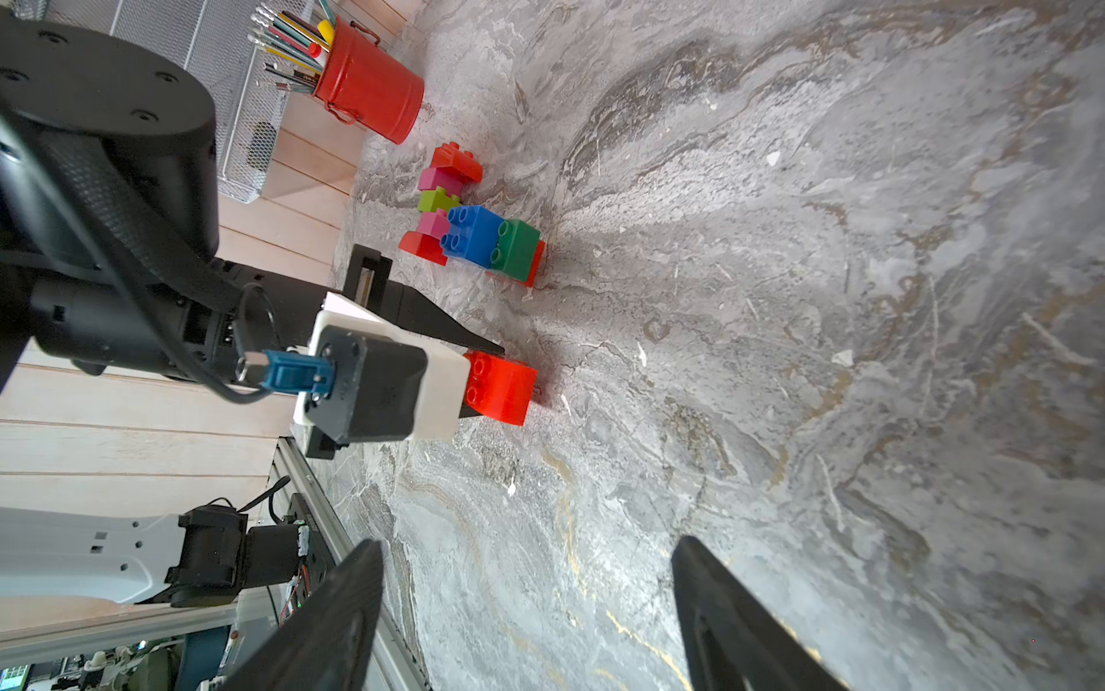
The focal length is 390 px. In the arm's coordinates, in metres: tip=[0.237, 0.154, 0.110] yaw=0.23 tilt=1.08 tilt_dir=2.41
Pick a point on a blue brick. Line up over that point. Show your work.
Blue brick: pixel (469, 240)
Spot straight below the gripper: (712, 532)
Gap right in the picture ≈ -0.100 m
Gap up in the picture ≈ 0.151 m
Picture right, in the arm's axes = (cos(yaw), sin(yaw)) = (cos(0.23), sin(0.23)) = (0.974, 0.228)
Picture up, in the arm's axes = (-sin(yaw), cos(yaw)) = (-0.228, 0.974)
Move = gap right * picture right + gap up * picture up = -0.100 * (0.974, 0.228) + 0.151 * (-0.228, 0.974) = (-0.132, 0.124) m
Target = tip + move = (0.237, 0.154) + (-0.132, 0.124) = (0.105, 0.278) m
Length of the move = sqrt((-0.132)^2 + 0.124^2) = 0.181 m
Already lined up (within 0.02 m)? 0.181 >= 0.02, so no
